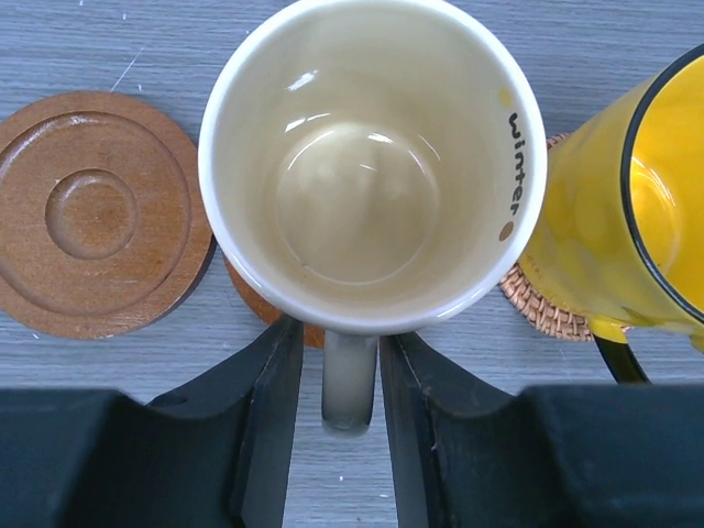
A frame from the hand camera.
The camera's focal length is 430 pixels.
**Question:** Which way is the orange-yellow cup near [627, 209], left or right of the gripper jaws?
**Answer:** right

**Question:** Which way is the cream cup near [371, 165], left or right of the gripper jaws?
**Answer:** right

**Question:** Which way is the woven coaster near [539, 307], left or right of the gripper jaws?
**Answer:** right

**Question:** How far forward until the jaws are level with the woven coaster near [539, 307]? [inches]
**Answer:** 1.3

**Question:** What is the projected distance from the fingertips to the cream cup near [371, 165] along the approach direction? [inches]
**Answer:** 1.7

